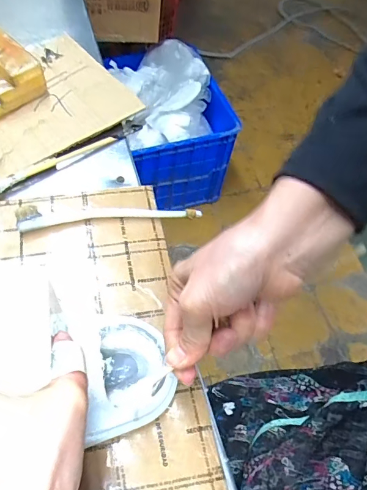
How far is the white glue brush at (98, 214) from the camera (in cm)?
36.1
